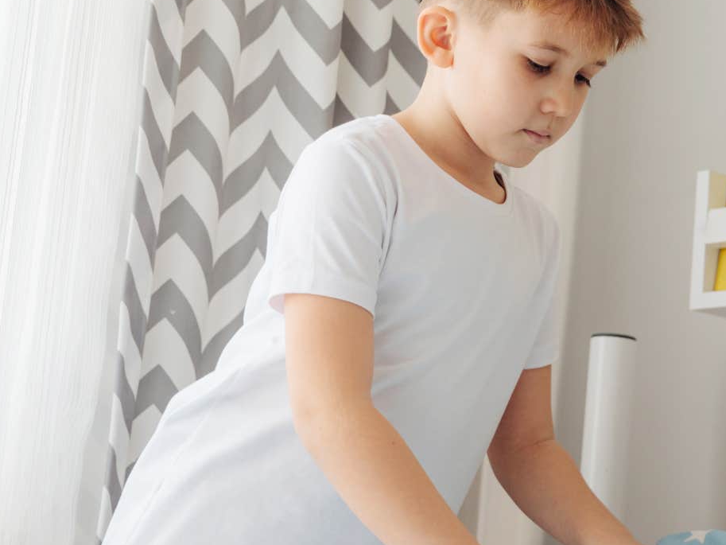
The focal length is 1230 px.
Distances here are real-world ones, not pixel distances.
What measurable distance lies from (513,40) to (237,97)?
0.62 m

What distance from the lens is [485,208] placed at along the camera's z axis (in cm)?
105

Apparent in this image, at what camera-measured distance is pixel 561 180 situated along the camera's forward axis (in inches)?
72.1

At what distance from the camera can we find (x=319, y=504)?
983mm

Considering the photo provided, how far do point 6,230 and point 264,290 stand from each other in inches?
15.8

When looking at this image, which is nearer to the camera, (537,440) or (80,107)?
(537,440)

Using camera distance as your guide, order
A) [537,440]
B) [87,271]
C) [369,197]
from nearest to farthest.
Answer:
[369,197]
[537,440]
[87,271]

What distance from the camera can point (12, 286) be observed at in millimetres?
1311

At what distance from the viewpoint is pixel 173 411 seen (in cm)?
105

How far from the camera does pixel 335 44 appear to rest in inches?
61.4

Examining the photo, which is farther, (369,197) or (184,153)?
(184,153)

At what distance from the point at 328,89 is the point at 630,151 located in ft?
1.57

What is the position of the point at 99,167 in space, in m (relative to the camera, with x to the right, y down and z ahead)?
(-0.29, -0.12, 1.40)

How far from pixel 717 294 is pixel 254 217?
570mm

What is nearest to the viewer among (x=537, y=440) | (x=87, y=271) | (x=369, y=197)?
(x=369, y=197)

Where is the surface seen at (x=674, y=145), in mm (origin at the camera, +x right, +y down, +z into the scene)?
(435, -178, 1684)

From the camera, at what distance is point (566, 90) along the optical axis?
1.00 meters

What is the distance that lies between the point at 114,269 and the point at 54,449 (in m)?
0.22

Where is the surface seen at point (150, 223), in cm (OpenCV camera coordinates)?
(-24, -6, 142)

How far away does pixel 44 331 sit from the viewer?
1.34m

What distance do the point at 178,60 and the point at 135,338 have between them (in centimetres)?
33

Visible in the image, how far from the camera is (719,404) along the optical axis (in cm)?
155

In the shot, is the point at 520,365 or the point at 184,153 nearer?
the point at 520,365
